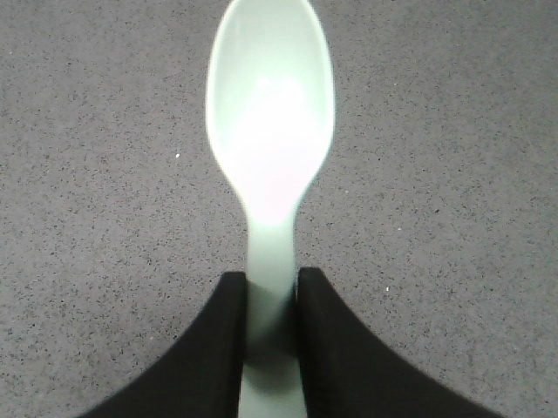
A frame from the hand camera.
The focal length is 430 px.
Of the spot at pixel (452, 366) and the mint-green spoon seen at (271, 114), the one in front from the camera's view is the mint-green spoon seen at (271, 114).
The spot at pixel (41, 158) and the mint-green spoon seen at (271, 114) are 45 centimeters apart.
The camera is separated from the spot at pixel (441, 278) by 46 centimeters.
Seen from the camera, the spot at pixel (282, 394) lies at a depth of 11 centimeters.
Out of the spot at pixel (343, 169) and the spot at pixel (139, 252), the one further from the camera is the spot at pixel (343, 169).
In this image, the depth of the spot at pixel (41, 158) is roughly 48 centimeters.
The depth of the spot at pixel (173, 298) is 42 centimeters.
